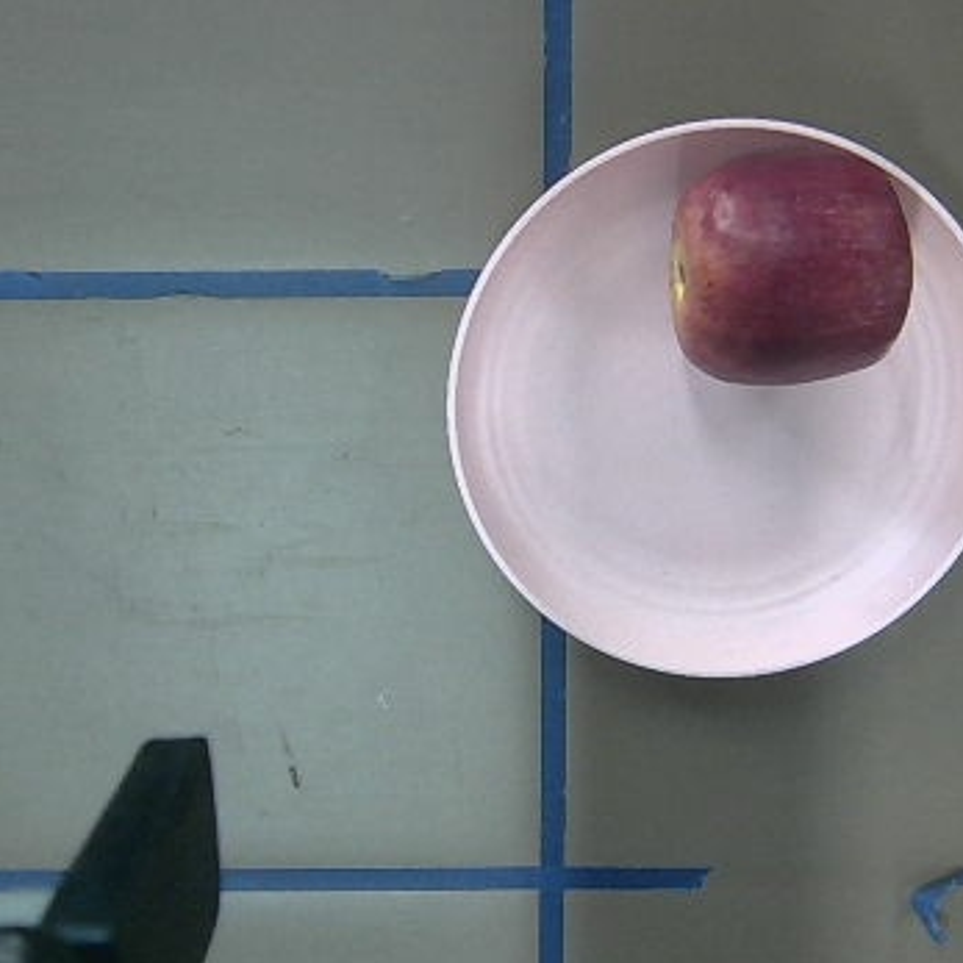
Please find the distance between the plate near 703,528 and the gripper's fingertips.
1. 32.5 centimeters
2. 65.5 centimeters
1
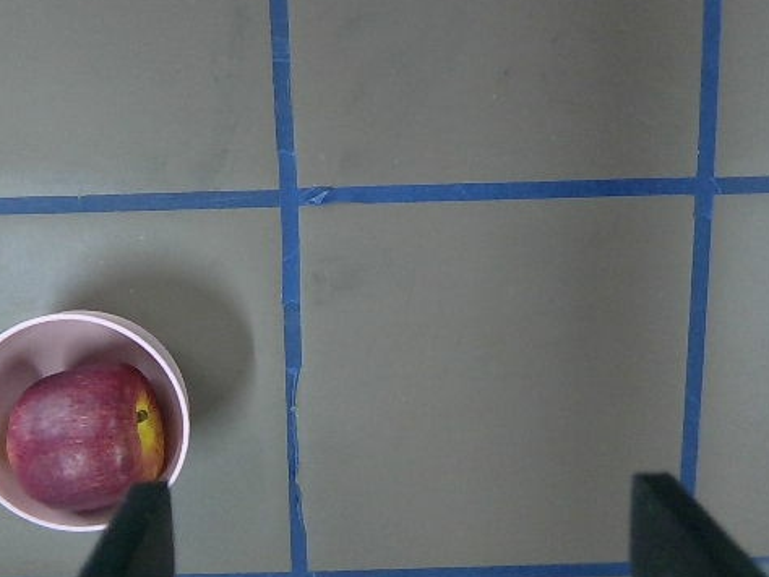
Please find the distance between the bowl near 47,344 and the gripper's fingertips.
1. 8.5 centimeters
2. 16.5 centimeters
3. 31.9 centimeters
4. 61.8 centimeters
3
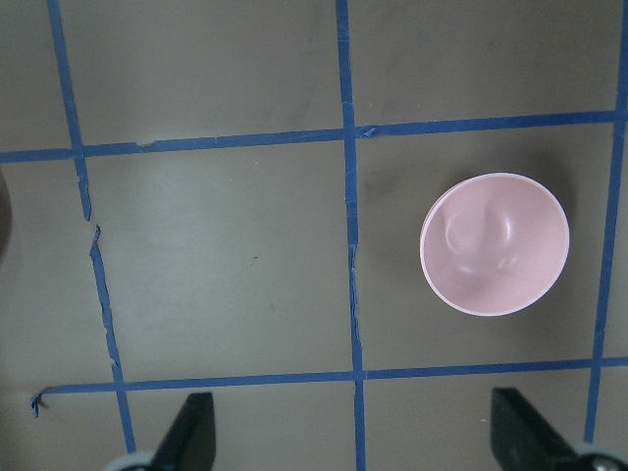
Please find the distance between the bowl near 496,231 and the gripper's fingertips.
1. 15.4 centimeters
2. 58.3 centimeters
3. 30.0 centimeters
3
